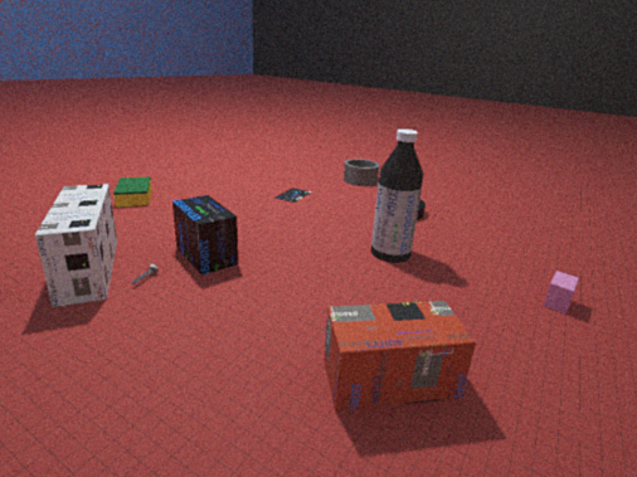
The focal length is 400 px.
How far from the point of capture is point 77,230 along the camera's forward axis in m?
0.48

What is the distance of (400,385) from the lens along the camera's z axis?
0.39m

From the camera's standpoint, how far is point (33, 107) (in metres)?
1.75

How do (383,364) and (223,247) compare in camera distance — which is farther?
(223,247)

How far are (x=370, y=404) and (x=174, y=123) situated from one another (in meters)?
1.49

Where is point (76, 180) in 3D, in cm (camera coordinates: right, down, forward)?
(-56.1, -13.6, 93.2)

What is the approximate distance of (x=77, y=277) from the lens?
1.656ft

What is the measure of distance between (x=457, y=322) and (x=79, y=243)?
1.452 ft

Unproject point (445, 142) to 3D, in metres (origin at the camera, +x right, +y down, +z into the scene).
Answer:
(0.509, -0.384, 1.558)

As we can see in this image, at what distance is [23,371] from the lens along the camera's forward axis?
1.368ft

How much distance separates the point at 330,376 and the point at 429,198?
645mm

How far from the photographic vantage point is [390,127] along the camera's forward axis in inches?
70.81

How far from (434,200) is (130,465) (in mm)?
788

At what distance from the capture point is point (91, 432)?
0.36 metres

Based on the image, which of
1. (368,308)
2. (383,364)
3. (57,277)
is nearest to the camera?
(383,364)

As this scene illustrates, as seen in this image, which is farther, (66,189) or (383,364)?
(66,189)

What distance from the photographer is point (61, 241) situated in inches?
18.86

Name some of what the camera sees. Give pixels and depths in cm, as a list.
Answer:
- block (560, 292): 54.2 cm
- sponge (132, 191): 79.6 cm
- box (395, 354): 36.9 cm
